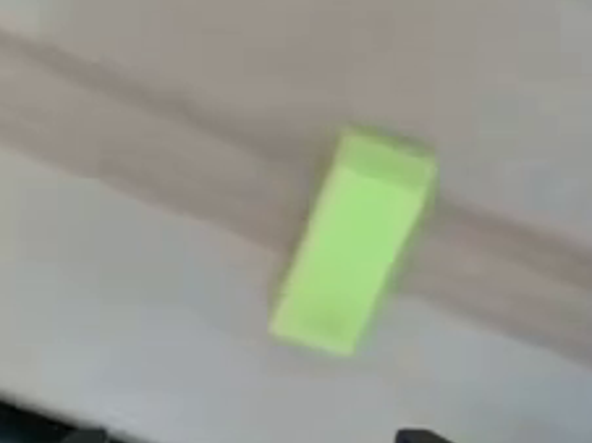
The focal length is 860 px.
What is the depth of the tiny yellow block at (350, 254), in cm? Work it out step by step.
Physical span: about 5.0 cm
Edges: (313, 347), (397, 141)
Span in pixels = sqrt((397 - 313)^2 + (347 - 141)^2) = 222 px
Distance from the camera = focal length * physical span / span in pixels = 860 * 5.0 / 222 = 19.4 cm
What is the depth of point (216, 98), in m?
0.18
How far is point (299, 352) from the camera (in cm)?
20.7
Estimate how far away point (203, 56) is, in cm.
17.3
